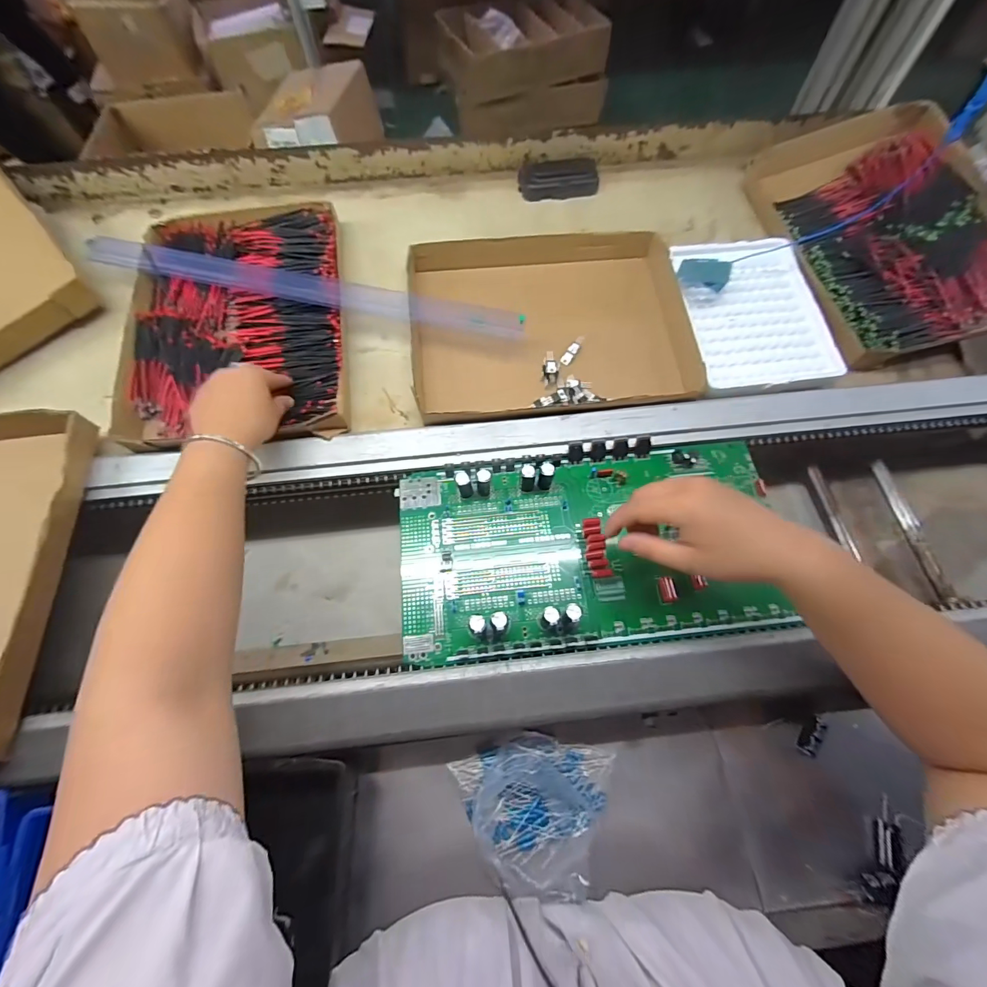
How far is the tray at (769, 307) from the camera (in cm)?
50.2
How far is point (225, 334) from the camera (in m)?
0.47
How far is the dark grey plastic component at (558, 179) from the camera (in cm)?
58.7
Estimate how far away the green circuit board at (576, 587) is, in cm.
39.8
